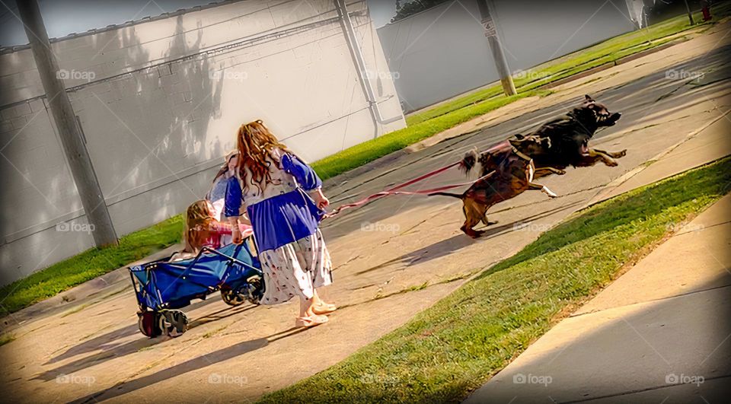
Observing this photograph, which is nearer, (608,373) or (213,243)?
(608,373)

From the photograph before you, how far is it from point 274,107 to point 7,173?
19375 mm

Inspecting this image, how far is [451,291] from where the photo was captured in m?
7.04

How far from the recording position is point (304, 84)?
75.4 feet

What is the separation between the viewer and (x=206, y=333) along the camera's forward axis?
8.58 m

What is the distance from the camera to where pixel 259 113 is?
859 inches

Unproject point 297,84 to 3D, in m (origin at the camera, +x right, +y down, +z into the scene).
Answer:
(-1.74, -3.00, 22.81)

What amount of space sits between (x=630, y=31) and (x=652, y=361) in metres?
21.9

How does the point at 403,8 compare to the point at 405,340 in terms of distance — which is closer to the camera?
the point at 403,8

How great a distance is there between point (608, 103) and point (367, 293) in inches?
348

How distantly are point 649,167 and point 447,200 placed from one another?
3.41m

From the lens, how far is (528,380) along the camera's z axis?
4.10 m

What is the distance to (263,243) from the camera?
24.9ft

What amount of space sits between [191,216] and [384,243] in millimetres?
2282

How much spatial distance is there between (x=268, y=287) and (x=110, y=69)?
13.1 metres

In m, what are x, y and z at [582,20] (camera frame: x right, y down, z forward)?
(0.61, -0.51, 2.52)

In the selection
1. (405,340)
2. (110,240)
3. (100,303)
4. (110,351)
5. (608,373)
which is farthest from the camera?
(110,240)

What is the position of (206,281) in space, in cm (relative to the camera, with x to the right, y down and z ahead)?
(-153, 77, 859)

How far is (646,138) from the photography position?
1079cm

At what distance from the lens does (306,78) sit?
23.0 metres

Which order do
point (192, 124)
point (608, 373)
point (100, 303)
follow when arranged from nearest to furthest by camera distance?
point (608, 373) → point (100, 303) → point (192, 124)

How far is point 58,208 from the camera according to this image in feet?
58.3

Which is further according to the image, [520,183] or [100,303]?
[100,303]
